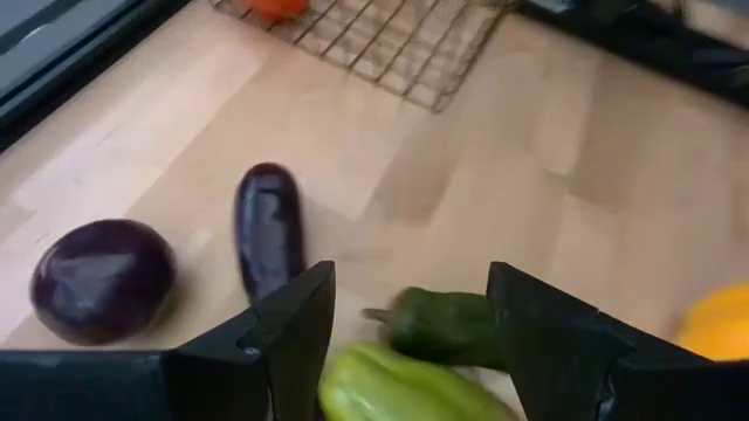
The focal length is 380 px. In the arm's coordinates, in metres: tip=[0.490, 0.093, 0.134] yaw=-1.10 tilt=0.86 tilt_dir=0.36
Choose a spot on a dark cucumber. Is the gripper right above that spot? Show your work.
Dark cucumber: at (442, 325)
Going straight down, the gripper lands at: (371, 347)
Gap right in the picture ≈ 0.042 m
Gap up in the picture ≈ 0.014 m
Picture right, in the arm's axes = (cos(yaw), sin(yaw)) = (cos(-1.10), sin(-1.10)) = (0.454, -0.891)
Picture up, in the arm's axes = (-sin(yaw), cos(yaw)) = (0.891, 0.454)
Move = gap right × picture right + gap up × picture up = 0.042 × (0.454, -0.891) + 0.014 × (0.891, 0.454) = (0.032, -0.031) m
Goal = tip + move = (0.490, 0.093) + (0.032, -0.031) = (0.522, 0.062) m
Distance to move = √(0.032² + (-0.031)²) = 0.045 m
Lined up (within 0.02 m)? 0.045 ≥ 0.02, so no
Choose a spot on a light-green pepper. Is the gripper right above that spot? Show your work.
Light-green pepper: at (392, 392)
Going straight down, the gripper lands at: (371, 347)
Gap right in the picture ≈ 0.010 m
Gap up in the picture ≈ -0.022 m
Picture right, in the arm's axes = (cos(yaw), sin(yaw)) = (cos(-1.10), sin(-1.10)) = (0.454, -0.891)
Picture up, in the arm's axes = (-sin(yaw), cos(yaw)) = (0.891, 0.454)
Move = gap right × picture right + gap up × picture up = 0.010 × (0.454, -0.891) + (-0.022) × (0.891, 0.454) = (-0.015, -0.019) m
Goal = tip + move = (0.490, 0.093) + (-0.015, -0.019) = (0.475, 0.074) m
Distance to move = √((-0.015)² + (-0.019)²) = 0.024 m
Lined up (within 0.02 m)? 0.024 ≥ 0.02, so no
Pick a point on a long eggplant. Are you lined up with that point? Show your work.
Long eggplant: at (268, 225)
Going straight down, the gripper lands at: (371, 347)
Gap right in the picture ≈ -0.063 m
Gap up in the picture ≈ 0.069 m
Picture right, in the arm's axes = (cos(yaw), sin(yaw)) = (cos(-1.10), sin(-1.10)) = (0.454, -0.891)
Picture up, in the arm's axes = (-sin(yaw), cos(yaw)) = (0.891, 0.454)
Move = gap right × picture right + gap up × picture up = -0.063 × (0.454, -0.891) + 0.069 × (0.891, 0.454) = (0.033, 0.087) m
Goal = tip + move = (0.490, 0.093) + (0.033, 0.087) = (0.523, 0.180) m
Distance to move = √(0.033² + 0.087²) = 0.093 m
Lined up (within 0.02 m)? 0.093 ≥ 0.02, so no
